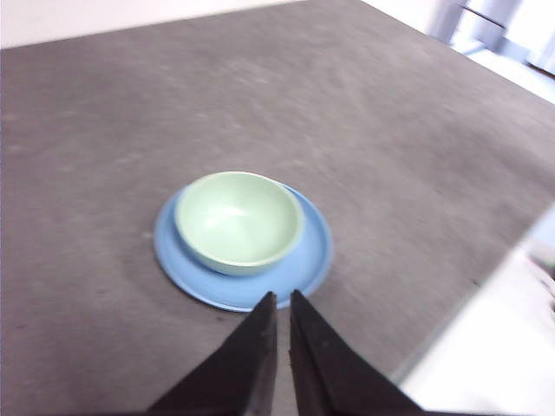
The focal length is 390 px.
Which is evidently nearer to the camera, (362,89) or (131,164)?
(131,164)

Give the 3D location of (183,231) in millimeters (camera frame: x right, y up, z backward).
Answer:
(-107, -25, -419)

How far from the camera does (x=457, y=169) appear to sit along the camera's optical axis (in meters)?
0.655

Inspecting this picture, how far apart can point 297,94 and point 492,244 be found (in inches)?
16.41

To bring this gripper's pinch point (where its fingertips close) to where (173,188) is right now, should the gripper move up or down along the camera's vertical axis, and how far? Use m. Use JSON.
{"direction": "up", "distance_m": 0.056}

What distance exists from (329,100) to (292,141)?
0.513 ft

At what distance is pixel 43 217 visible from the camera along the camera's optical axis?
454mm

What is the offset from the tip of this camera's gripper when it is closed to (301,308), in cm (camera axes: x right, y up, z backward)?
(0.4, 0.2, 1.5)

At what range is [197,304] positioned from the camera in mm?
413

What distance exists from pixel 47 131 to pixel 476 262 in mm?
611

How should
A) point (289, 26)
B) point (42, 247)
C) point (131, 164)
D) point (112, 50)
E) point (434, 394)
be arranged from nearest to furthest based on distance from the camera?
point (434, 394) < point (42, 247) < point (131, 164) < point (112, 50) < point (289, 26)

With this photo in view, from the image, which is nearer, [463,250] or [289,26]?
[463,250]

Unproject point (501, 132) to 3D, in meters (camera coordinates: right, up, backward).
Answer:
(0.419, 0.147, -0.763)

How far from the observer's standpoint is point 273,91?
0.727 m

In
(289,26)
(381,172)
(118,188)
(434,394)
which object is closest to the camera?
(434,394)

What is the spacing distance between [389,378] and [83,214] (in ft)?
1.264

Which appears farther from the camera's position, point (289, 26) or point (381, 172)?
point (289, 26)

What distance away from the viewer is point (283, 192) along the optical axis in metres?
0.475

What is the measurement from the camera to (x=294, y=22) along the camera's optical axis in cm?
94.9

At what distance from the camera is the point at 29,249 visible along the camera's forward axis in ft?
1.388

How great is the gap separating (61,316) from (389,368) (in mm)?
327

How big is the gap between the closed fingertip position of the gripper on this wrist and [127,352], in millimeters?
304

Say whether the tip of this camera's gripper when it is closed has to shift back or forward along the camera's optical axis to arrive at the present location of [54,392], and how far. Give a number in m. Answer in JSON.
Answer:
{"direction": "forward", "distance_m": 0.212}

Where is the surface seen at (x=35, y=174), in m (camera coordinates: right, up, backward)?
(-0.312, 0.042, -0.496)

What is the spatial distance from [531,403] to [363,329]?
0.594 feet

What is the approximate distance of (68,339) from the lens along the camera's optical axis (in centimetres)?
36.7

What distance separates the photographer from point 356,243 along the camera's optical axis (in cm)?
50.8
